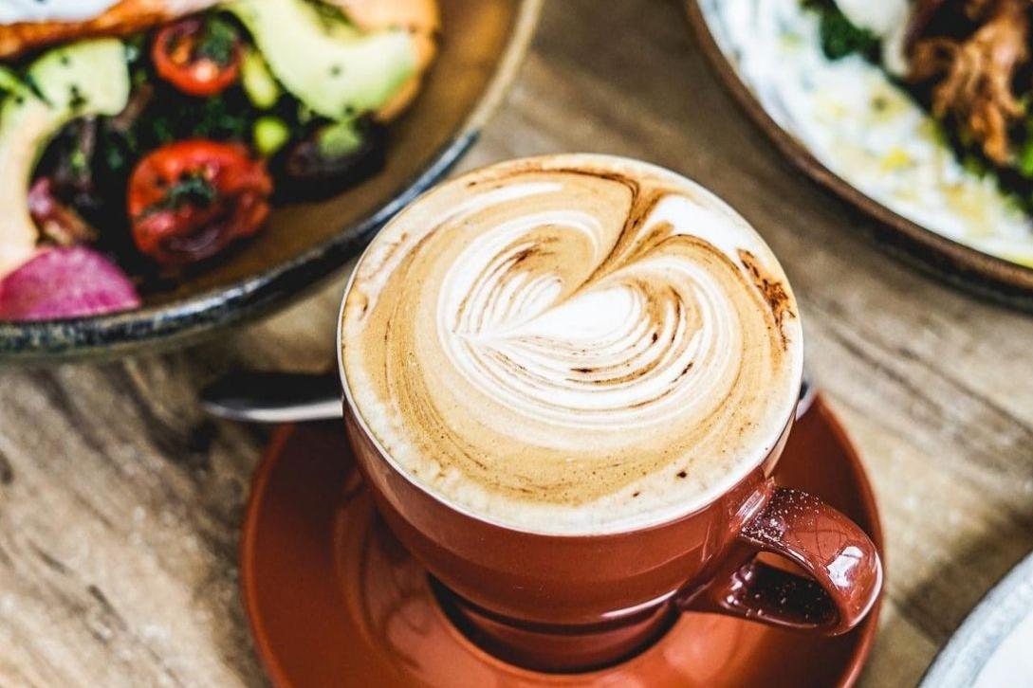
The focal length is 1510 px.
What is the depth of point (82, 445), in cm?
38.0
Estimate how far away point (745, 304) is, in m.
0.299
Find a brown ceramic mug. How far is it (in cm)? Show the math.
Position in the image: (628, 564)
Edge pixels: (396, 535), (880, 581)
Apparent size = √((880 − 396)² + (581 − 535)²) = 486 px
Physical size ≈ 9.3 cm
Distance from the camera = focal length × physical size ÷ apparent size = 1510 × 9.3 ÷ 486 = 28.9 cm
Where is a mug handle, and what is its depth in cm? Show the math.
Position in the image: (805, 548)
Edge pixels: (680, 595), (878, 558)
Apparent size = √((878 − 680)² + (595 − 558)²) = 201 px
Physical size ≈ 3.9 cm
Distance from the camera = focal length × physical size ÷ apparent size = 1510 × 3.9 ÷ 201 = 29.3 cm
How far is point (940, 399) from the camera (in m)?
0.391
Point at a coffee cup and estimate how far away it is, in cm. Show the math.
Position in the image: (590, 415)
Edge pixels: (416, 200), (821, 633)
Apparent size = √((821 − 416)² + (633 − 200)²) = 593 px
Physical size ≈ 11.5 cm
Distance from the camera = focal length × physical size ÷ apparent size = 1510 × 11.5 ÷ 593 = 29.3 cm
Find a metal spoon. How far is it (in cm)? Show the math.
Position in the image: (312, 395)
Edge pixels: (200, 395), (812, 395)
Apparent size = 812 − 200 = 612 px
Physical size ≈ 14.6 cm
Distance from the camera = focal length × physical size ÷ apparent size = 1510 × 14.6 ÷ 612 = 36.0 cm
